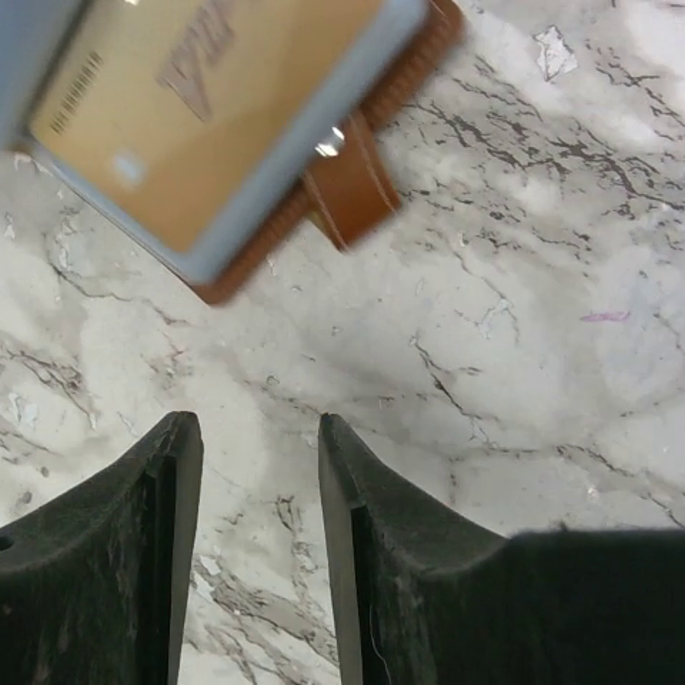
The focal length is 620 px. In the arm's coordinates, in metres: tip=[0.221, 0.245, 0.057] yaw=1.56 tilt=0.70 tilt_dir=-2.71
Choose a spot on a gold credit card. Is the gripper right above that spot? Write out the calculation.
Gold credit card: at (189, 77)
Spot straight below the gripper: (311, 373)
Error right in the image: about -0.020 m
Error up in the image: about 0.080 m
Image right, in the arm's axes = (cos(yaw), sin(yaw)) = (cos(1.56), sin(1.56)) = (0.011, 1.000)
Image up, in the arm's axes = (-sin(yaw), cos(yaw)) = (-1.000, 0.011)
Move = error right * image right + error up * image up = -0.020 * (0.011, 1.000) + 0.080 * (-1.000, 0.011) = (-0.080, -0.019) m
New position = tip + move = (0.221, 0.245) + (-0.080, -0.019) = (0.141, 0.226) m
Length of the move = sqrt((-0.080)^2 + (-0.019)^2) = 0.082 m
Lined up (within 0.02 m)? 0.082 >= 0.02, so no
